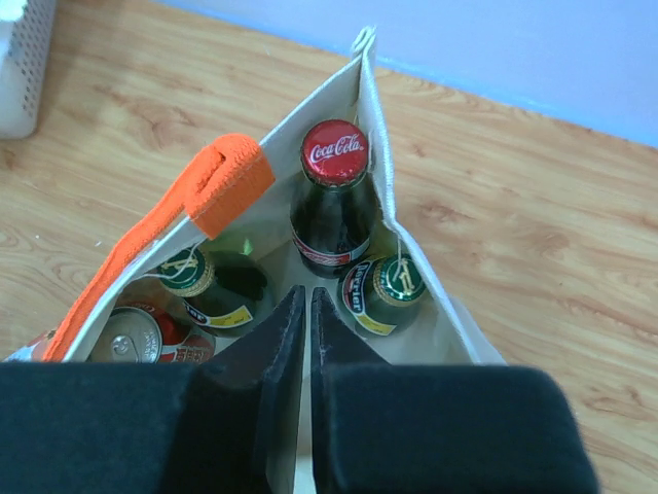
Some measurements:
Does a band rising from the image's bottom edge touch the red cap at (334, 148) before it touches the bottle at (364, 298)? no
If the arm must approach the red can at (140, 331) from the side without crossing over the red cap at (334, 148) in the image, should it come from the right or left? left
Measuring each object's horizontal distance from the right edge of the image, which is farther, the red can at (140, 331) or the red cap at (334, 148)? the red can
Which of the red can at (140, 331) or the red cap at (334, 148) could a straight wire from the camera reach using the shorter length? the red cap
